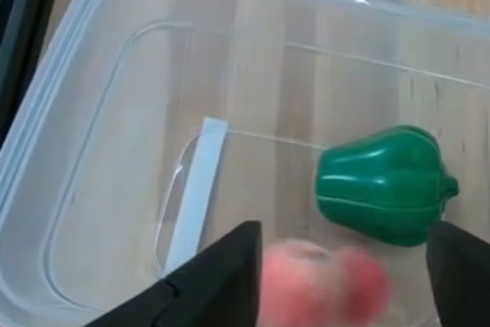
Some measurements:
- With y measured upward from the image's bottom edge, which of the tupperware near (54,146) or the pink fruit near (309,293) comes first when sorting by y ascending?
- The pink fruit.
- If your eyes travel up the frame, which of the pink fruit near (309,293) or the tupperware near (54,146) is the final one they meet?
- The tupperware.
- If I put my fingers on the right side of the pink fruit near (309,293), from the camera's view, are they between the pink fruit near (309,293) and the tupperware near (54,146)?
- No.
- From which side should air be blown at the tupperware near (54,146) to move it away from the photo's middle, right or left?
- Right.
